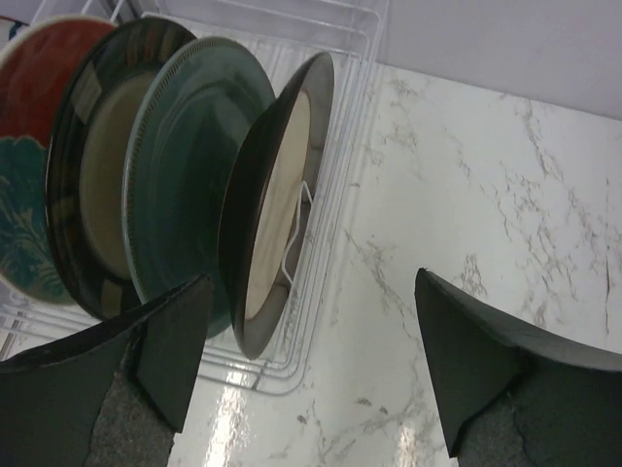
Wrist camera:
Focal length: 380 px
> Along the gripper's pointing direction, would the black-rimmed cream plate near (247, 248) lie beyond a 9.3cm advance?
No.
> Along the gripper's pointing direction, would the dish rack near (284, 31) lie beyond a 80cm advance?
No.
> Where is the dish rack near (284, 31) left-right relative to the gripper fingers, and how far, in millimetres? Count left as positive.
+38
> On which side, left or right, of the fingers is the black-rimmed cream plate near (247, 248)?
left
